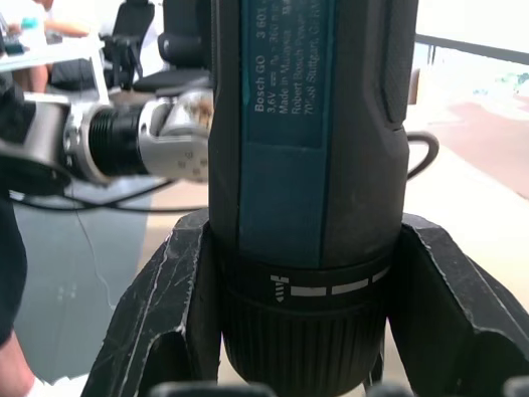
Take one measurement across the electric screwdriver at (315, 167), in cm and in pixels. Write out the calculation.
Real size: about 3.6 cm
Opposite edges: (209, 166), (406, 169)
Apparent size = sqrt((406 - 209)^2 + (169 - 166)^2) = 197 px
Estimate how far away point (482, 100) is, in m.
0.707
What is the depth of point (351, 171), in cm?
6.5
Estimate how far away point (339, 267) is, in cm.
7.0
